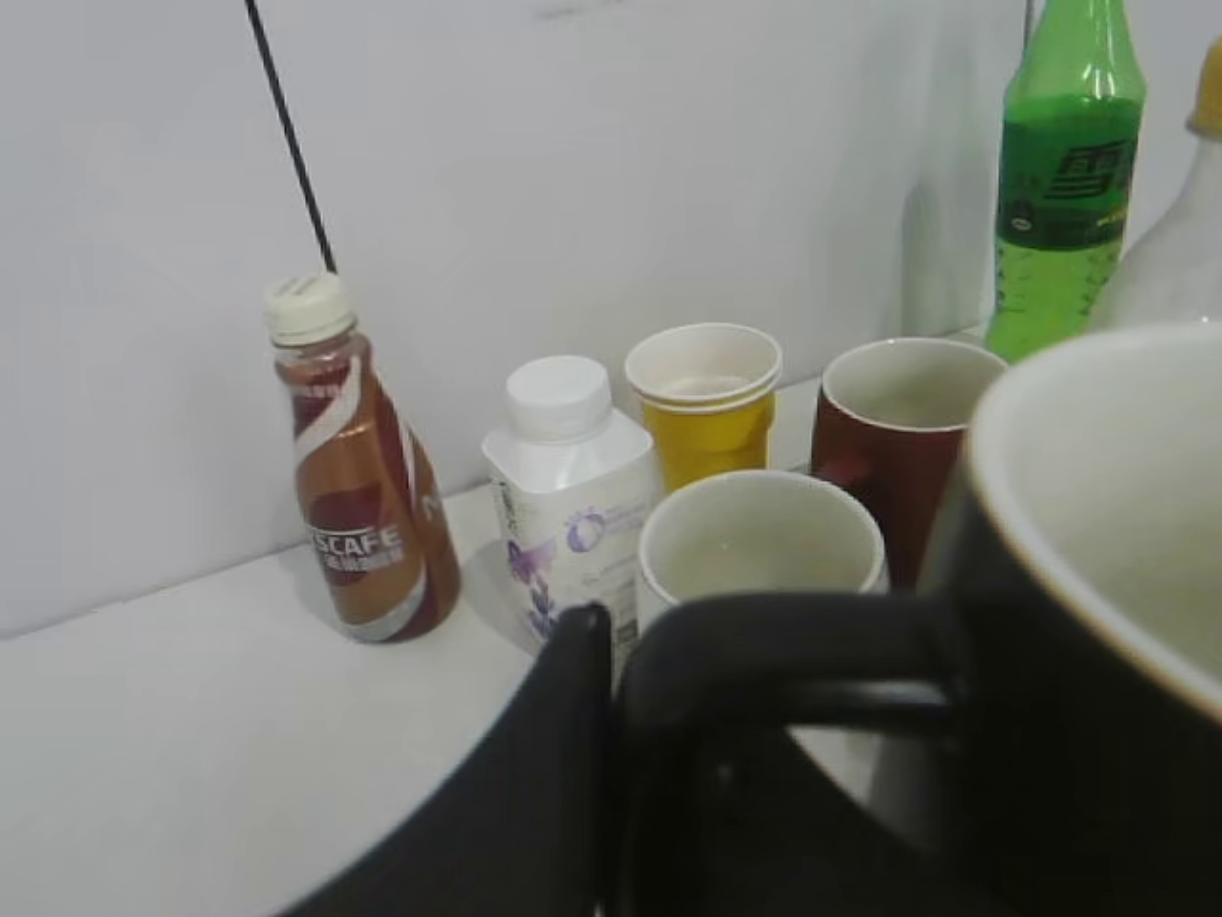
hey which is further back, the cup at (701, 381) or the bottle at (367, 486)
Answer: cup
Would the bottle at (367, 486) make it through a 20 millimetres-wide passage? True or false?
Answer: false
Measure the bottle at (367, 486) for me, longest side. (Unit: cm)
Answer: 15.9
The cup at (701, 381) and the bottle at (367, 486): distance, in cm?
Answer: 16.5
